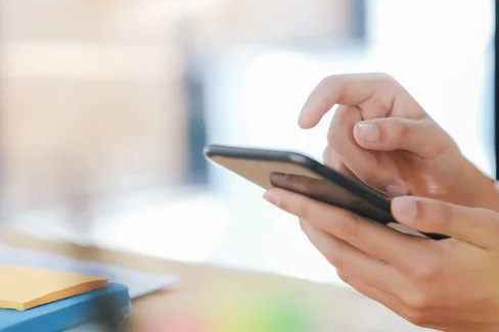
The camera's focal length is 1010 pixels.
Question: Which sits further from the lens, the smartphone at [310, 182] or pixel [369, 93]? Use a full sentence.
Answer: Of pixel [369, 93] and the smartphone at [310, 182], the one sitting further away is pixel [369, 93].

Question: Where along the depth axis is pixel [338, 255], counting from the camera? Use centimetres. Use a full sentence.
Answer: The estimated depth of pixel [338, 255] from the camera is 60.9 cm.

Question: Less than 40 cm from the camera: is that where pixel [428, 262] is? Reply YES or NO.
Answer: NO

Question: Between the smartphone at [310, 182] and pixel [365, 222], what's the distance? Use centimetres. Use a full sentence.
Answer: From the smartphone at [310, 182] to pixel [365, 222] it is 5.0 cm.

